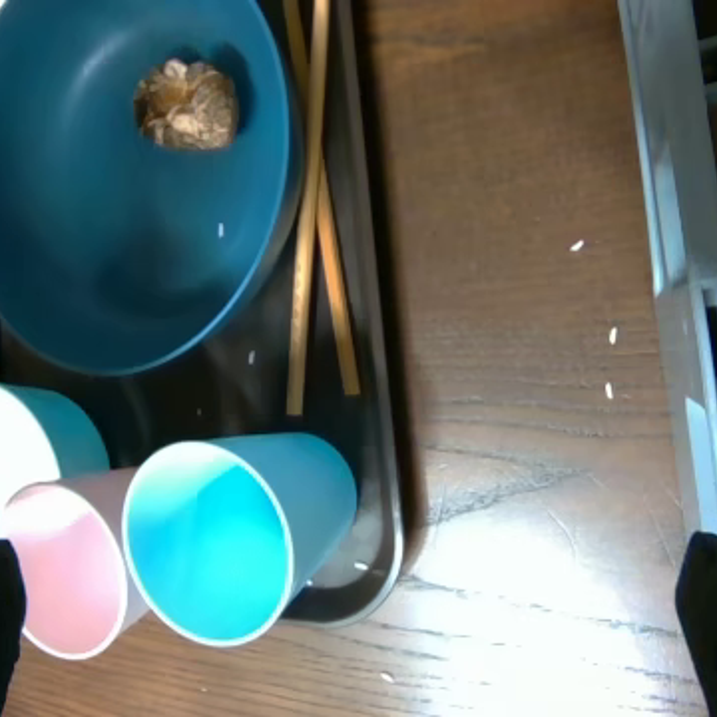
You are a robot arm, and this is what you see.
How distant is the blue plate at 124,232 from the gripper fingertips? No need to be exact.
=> 0.30 m
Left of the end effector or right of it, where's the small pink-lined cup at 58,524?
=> Left
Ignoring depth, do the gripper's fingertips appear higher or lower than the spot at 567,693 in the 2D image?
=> Higher
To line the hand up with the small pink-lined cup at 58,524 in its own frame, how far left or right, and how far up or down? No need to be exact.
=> 0.14 m to the left and 0.12 m down
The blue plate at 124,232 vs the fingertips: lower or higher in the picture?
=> Higher
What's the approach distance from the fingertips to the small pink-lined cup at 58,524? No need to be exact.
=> 0.16 m
